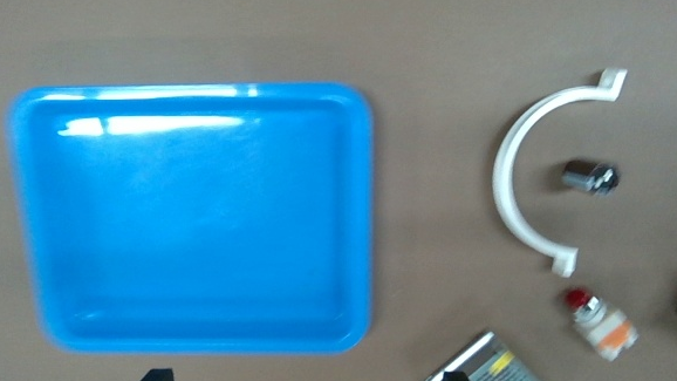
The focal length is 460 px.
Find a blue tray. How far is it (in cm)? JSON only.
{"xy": [198, 216], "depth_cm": 46.2}
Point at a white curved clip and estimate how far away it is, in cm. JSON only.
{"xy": [607, 90], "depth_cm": 40.9}
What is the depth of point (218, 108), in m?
0.43
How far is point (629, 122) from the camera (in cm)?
44.0
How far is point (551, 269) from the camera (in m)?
0.48
